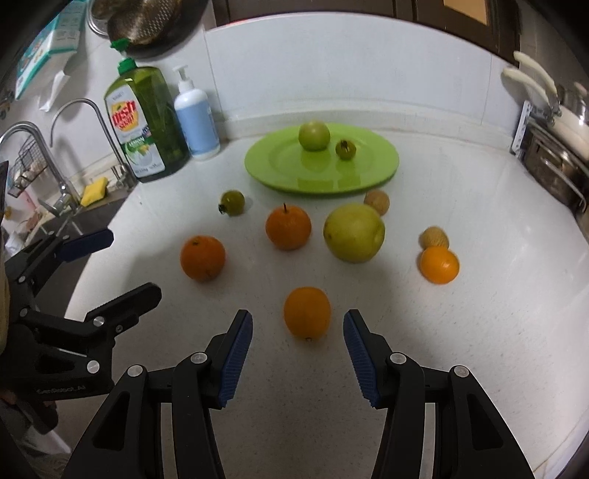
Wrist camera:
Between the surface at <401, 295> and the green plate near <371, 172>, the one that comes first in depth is the surface at <401, 295>.
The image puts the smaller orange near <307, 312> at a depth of 144 mm.
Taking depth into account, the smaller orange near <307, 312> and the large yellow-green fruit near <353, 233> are 69 mm apart.
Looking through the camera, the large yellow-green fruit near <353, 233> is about 169 mm away.
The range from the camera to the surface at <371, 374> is 69 mm.
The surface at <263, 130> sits 404 mm from the camera.
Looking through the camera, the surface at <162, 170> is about 341 mm away.
